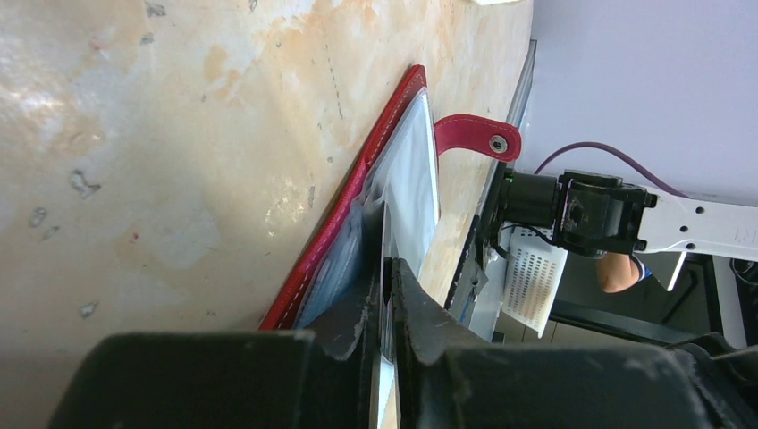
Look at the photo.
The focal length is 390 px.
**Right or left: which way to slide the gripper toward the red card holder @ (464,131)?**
right

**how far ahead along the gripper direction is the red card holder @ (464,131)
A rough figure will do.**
about 8 centimeters

